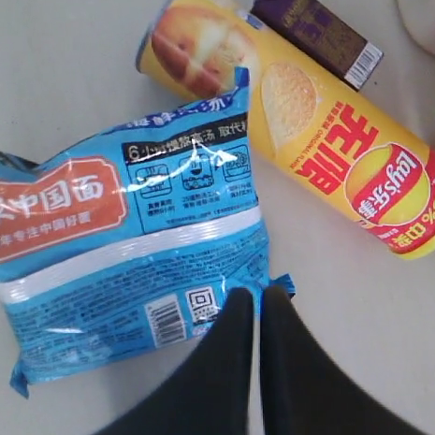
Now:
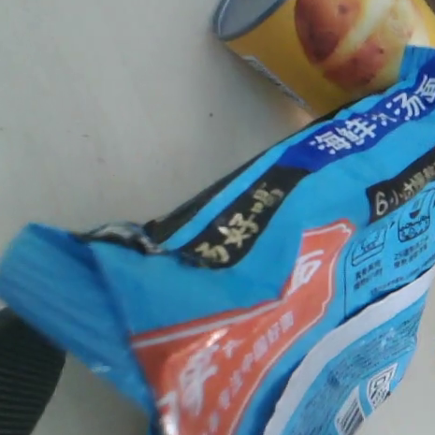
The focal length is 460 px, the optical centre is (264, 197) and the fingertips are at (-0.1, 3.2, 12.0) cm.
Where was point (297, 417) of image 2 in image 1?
[95, 281]
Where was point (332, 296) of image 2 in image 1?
[127, 213]
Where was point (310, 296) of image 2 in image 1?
[104, 207]
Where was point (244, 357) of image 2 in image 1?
[43, 224]
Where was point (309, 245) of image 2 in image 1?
[80, 169]
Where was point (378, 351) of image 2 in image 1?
[185, 269]
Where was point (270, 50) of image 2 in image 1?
[154, 74]
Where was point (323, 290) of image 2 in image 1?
[118, 208]
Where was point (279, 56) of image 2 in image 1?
[159, 78]
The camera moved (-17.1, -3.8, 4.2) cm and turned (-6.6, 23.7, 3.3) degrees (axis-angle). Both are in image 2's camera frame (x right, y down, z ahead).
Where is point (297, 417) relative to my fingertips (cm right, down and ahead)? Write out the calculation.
In image 1: (95, 281)
Lens distortion: small
Corrected for the turn = (95, 281) rotated by (6.6, -23.7, -3.3) degrees = (-166, 262)
Shift in x = -166 - 297 = -463 px
Pixels from centre = -166 - 264 = -430 px
Depth = (focal length * move right - pixels from centre * move ahead) / shift = (460 * (-17.1) - (-430) * 4.2) / (-463) = (-7866 - (-1806)) / (-463) = -6060 / (-463) = 13.1 cm
Right of the camera = (x - centre x) * depth / focal length = (297 - 264) * 13.1 / 460 = 0.9 cm
Down from the camera = (y - centre y) * depth / focal length = (417 - 197) * 13.1 / 460 = 6.3 cm
Offset = (right, down, depth) - fingertips = (0.9, 6.3, 13.1) - (-0.1, 3.2, 12.0) = (1.0, 3.1, 1.1) cm
Between the fingers? no
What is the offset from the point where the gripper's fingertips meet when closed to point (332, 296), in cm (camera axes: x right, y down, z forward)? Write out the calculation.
In image 1: (127, 213)
Lens distortion: small
Corrected for the turn = (127, 213) rotated by (6.6, -23.7, -3.3) degrees = (-127, 173)
Shift in x = -127 - 332 = -459 px
Pixels from centre = -127 - 264 = -391 px
Depth = (focal length * move right - pixels from centre * move ahead) / shift = (460 * (-17.1) - (-391) * 4.2) / (-459) = (-7866 - (-1642.2)) / (-459) = -6223.8 / (-459) = 13.6 cm
Right of the camera = (x - centre x) * depth / focal length = (332 - 264) * 13.6 / 460 = 2.0 cm
Down from the camera = (y - centre y) * depth / focal length = (296 - 197) * 13.6 / 460 = 2.9 cm
Offset = (right, down, depth) - fingertips = (2.0, 2.9, 13.6) - (-0.1, 3.2, 12.0) = (2.1, -0.3, 1.6) cm
Between the fingers? no
